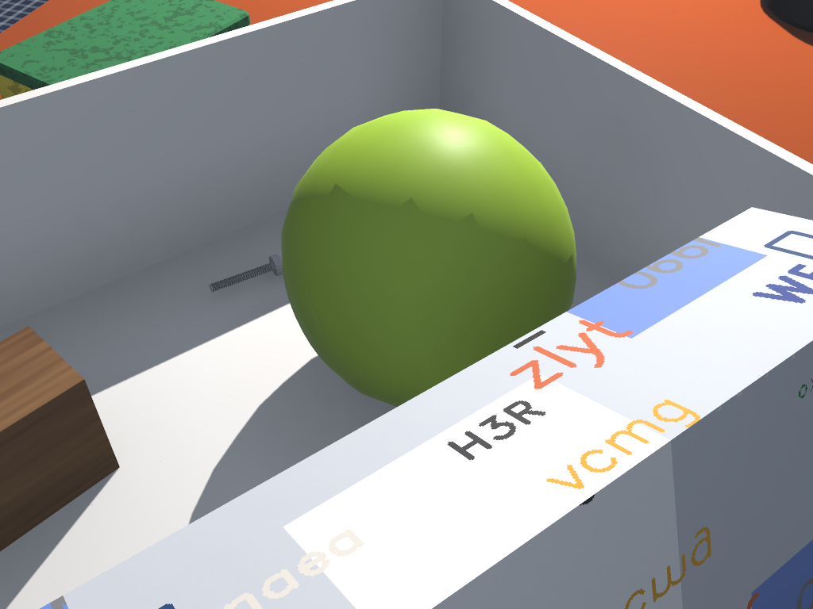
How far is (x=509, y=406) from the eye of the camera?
0.459ft

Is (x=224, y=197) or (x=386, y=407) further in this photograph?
(x=224, y=197)

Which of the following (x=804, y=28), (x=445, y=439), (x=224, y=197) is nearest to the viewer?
(x=445, y=439)

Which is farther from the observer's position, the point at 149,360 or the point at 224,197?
the point at 224,197

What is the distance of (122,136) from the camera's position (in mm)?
256

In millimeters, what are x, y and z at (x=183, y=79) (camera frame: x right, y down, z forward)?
(-69, -69, 258)

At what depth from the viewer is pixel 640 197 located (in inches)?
10.27

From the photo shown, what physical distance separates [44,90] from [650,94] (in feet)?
0.564

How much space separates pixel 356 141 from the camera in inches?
8.23

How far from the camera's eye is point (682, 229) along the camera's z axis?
0.826 feet

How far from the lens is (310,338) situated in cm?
22.4

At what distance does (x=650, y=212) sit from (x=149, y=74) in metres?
0.158

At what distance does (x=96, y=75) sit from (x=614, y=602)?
20.0cm

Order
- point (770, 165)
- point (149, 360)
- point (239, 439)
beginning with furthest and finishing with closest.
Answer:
point (149, 360)
point (239, 439)
point (770, 165)

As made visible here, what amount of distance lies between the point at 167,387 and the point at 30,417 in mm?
56

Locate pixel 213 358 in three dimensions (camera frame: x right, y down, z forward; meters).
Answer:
(-0.060, 0.017, 0.260)

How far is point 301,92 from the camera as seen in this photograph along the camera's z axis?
0.287m

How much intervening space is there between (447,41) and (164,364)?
15.5 cm

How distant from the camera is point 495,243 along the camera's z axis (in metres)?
0.193

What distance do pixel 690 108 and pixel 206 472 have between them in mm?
166

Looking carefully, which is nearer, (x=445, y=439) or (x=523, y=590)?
(x=523, y=590)

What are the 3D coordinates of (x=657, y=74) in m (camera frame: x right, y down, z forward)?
(0.118, -0.108, 0.394)

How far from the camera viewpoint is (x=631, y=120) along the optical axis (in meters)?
0.250
